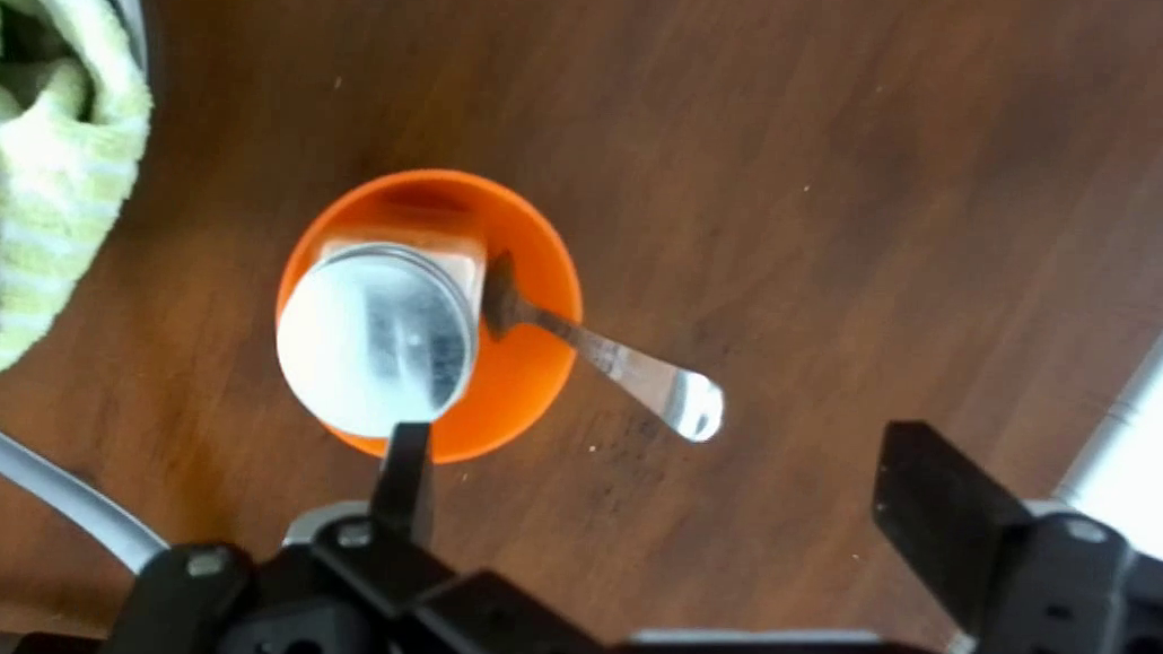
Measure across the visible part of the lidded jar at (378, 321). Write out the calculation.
True size ≈ 4.6 cm
Opposite edges: (282, 312), (478, 331)
Size in pixels = √((478 - 282)² + (331 - 312)²) = 197 px
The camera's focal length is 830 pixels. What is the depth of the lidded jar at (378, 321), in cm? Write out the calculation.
Distance = focal length × true size / size in pixels = 830 × 4.6 / 197 = 19.4 cm
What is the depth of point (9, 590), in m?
0.306
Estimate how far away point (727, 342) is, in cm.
31.8
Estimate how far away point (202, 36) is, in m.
0.260
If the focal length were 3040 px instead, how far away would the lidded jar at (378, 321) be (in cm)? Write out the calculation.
Distance = focal length × true size / size in pixels = 3040 × 4.6 / 197 = 71.0 cm
